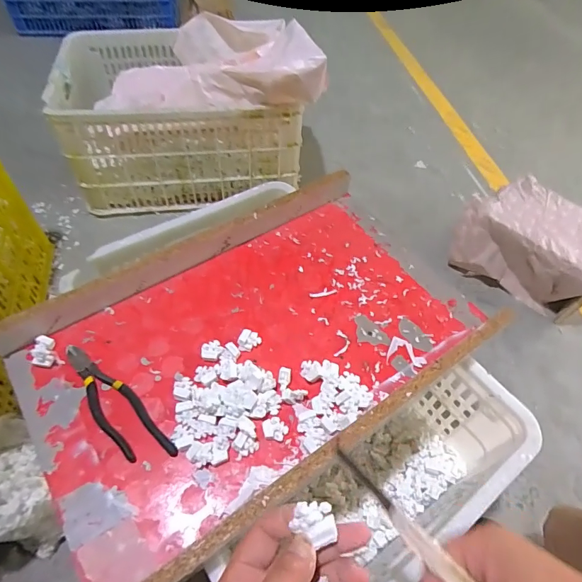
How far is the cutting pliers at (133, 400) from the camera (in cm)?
50.5
